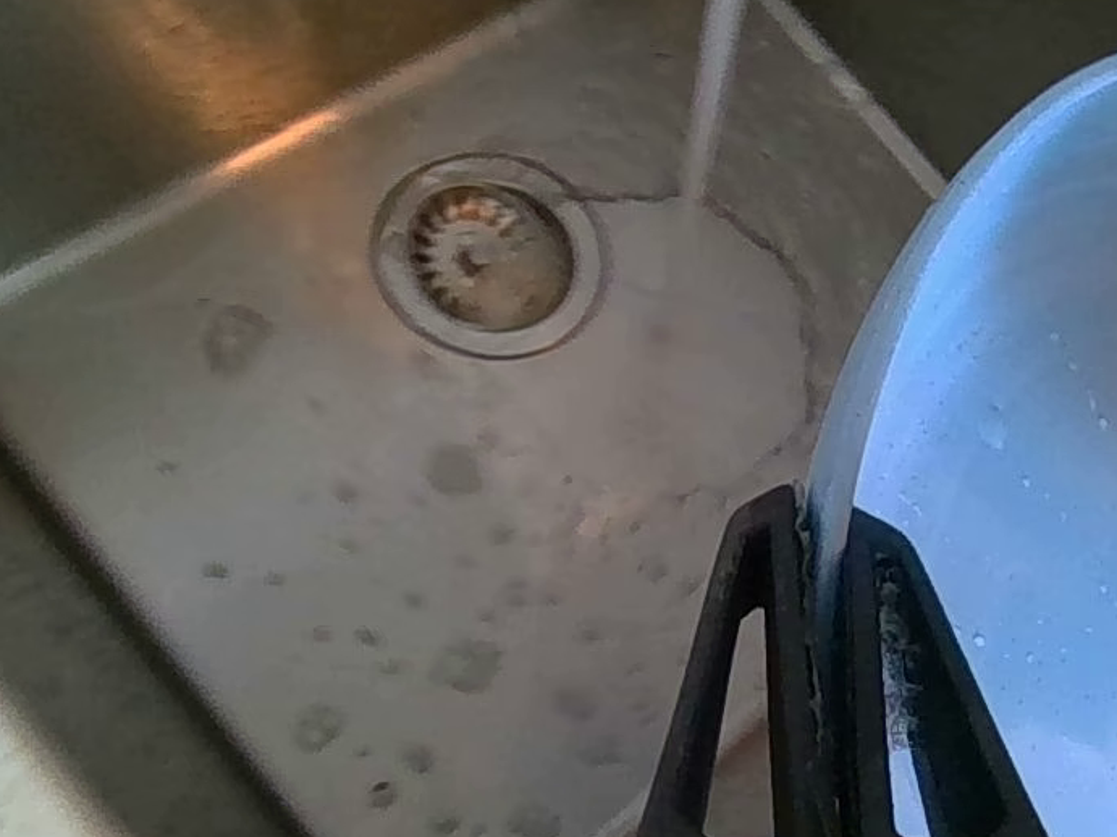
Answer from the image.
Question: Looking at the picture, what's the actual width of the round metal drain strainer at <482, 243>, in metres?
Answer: 0.113 m

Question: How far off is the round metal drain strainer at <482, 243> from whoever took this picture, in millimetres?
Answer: 530 mm

